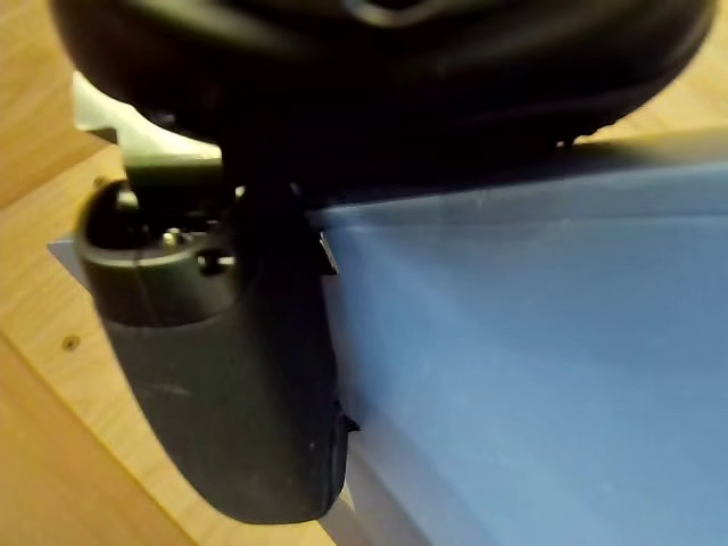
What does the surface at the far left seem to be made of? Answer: It seems to be made of light-coloured wood.
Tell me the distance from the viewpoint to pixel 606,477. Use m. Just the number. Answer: 0.056
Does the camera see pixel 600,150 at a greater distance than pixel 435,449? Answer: No.
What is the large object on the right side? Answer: A flat blue folder-like object
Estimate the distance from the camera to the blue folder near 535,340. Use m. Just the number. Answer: 0.053
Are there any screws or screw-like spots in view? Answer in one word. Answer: Yes
